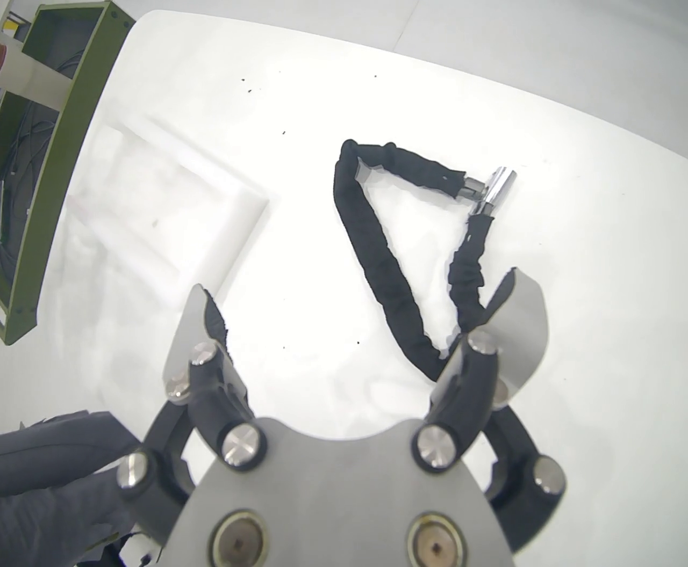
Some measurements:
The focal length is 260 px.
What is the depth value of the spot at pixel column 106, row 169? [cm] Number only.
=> 34.7
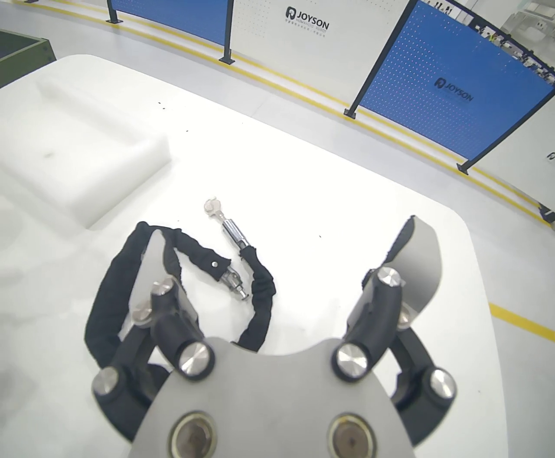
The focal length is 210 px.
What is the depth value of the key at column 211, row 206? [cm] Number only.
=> 30.6
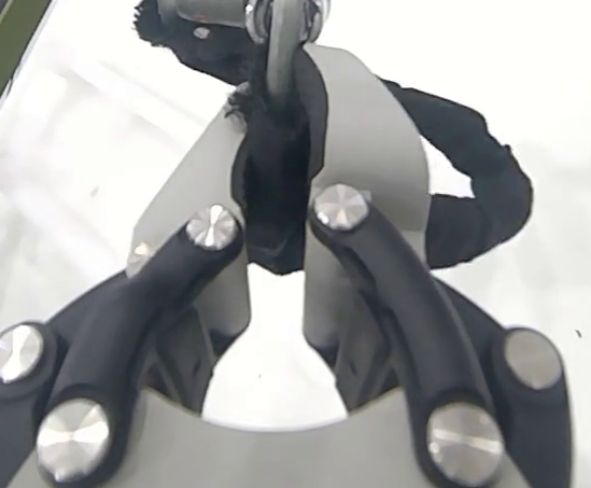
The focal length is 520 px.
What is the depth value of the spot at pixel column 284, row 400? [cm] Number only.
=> 40.2
